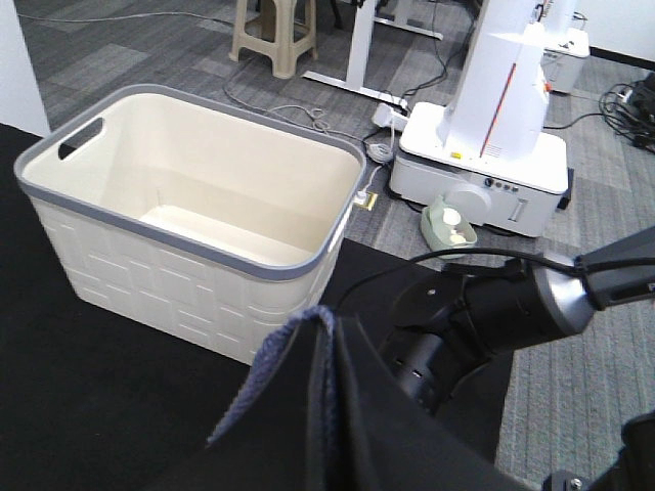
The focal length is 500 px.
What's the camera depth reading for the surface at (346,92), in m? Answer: 2.70
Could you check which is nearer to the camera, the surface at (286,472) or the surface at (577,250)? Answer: surface at (286,472)
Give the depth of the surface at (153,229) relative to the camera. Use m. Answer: 0.51
